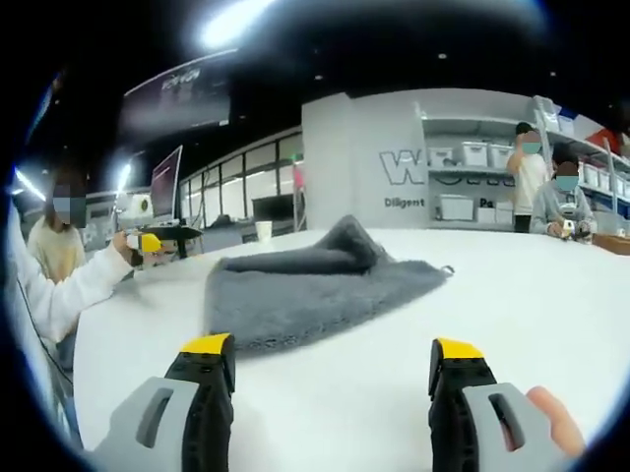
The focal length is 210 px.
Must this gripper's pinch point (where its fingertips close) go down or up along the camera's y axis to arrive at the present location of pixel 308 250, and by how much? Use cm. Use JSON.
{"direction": "up", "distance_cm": 4.7}

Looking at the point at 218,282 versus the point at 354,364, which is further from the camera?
the point at 218,282

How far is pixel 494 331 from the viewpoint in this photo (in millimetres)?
146

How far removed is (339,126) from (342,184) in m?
0.879

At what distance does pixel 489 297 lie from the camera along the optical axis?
0.711ft

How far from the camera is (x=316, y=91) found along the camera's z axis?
2.574 metres

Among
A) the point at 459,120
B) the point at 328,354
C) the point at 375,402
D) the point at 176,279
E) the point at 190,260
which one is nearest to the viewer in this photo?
the point at 375,402

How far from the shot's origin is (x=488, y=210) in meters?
1.794

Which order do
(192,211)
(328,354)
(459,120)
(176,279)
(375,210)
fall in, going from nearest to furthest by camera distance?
(328,354)
(176,279)
(459,120)
(375,210)
(192,211)

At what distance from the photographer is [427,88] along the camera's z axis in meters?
2.059

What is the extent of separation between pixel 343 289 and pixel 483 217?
236.3 cm

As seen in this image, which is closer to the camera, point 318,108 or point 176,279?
point 176,279

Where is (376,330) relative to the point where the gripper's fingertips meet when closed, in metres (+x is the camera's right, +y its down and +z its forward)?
(0.039, 0.031, 0.066)

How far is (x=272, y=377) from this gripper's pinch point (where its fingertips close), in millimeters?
73

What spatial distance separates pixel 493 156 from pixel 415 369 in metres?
2.293

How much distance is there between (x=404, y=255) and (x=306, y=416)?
0.461 metres

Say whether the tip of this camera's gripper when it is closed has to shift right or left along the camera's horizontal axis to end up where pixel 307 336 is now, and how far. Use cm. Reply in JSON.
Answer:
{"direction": "left", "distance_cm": 3.1}

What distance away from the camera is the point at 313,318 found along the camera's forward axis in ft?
0.653

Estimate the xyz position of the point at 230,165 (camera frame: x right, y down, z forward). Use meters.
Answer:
(-2.414, -2.002, 4.551)

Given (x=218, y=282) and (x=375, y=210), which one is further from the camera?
(x=375, y=210)

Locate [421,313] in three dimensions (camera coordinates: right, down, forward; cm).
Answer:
(11.1, 7.9, 21.6)

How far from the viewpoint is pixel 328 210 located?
2.949 meters

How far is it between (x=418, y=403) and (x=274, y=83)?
3.280 meters

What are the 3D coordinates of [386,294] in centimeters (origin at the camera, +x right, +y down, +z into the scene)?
(7.2, 6.0, 24.2)

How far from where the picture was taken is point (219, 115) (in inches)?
20.01

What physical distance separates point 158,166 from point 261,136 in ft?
12.726

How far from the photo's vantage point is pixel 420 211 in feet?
8.259
